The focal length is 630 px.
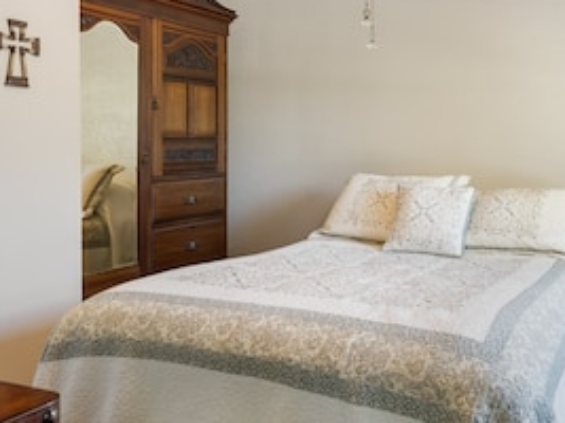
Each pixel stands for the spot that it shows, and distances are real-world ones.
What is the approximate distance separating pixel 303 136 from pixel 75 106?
1509 millimetres

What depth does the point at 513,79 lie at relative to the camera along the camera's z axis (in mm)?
3226

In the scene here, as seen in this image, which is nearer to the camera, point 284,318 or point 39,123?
point 284,318

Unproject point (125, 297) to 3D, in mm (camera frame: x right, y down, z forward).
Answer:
(-450, 255, 2024)

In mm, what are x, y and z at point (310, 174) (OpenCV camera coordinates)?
(193, -234, 4008)

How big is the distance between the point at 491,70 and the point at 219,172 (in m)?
1.80

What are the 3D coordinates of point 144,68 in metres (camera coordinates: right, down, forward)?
(-0.71, -0.77, 3.60)

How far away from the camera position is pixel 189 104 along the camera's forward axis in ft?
12.8

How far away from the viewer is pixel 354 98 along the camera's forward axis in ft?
12.5

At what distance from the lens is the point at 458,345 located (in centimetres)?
147

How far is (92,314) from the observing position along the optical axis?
1.98 meters

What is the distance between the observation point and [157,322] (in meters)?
1.86

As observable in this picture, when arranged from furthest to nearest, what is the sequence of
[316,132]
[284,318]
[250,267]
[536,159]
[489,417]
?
[316,132], [536,159], [250,267], [284,318], [489,417]

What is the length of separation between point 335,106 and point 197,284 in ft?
6.74

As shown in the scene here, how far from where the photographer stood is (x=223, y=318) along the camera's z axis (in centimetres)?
180

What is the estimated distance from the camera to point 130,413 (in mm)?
1843

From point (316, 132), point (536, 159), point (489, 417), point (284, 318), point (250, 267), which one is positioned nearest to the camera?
point (489, 417)

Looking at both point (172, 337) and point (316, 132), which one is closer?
point (172, 337)

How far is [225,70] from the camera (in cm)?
414

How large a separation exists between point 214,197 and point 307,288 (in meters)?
2.11

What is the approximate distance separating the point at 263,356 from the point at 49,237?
152cm

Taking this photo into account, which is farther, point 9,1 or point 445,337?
point 9,1

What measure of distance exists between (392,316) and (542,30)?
216 cm
